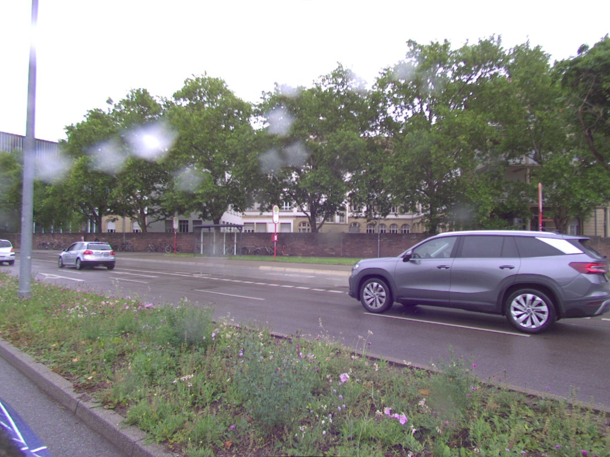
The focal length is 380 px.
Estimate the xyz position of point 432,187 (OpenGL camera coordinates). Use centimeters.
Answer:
(1196, 377, -3539)

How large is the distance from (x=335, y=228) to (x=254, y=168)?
3098 cm

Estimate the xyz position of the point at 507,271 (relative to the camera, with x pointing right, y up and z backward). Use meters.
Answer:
(3.30, -0.68, -6.17)

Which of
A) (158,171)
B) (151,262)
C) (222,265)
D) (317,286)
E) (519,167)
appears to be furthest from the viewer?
(519,167)

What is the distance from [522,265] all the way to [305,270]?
13.4 meters

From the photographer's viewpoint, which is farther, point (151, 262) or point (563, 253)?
point (151, 262)

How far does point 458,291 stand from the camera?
6.63m

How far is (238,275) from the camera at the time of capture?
1862 cm

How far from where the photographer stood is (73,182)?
36.7 m

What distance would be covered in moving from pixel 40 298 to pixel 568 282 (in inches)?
377

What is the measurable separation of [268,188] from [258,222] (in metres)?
33.6

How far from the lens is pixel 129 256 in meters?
37.2

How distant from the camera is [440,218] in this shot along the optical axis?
34585 mm

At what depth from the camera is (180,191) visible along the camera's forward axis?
3269 centimetres

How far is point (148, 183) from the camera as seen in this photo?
39.0m

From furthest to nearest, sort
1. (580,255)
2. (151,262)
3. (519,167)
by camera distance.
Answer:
1. (519,167)
2. (151,262)
3. (580,255)

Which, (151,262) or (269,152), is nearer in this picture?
(151,262)

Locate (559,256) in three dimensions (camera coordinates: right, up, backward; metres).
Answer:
(3.95, -0.42, -5.86)

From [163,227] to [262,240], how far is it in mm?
22854

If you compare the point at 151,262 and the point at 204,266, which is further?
the point at 151,262

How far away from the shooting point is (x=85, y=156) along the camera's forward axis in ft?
121

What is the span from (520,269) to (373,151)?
3115 centimetres

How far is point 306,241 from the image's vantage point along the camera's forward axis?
3694 cm
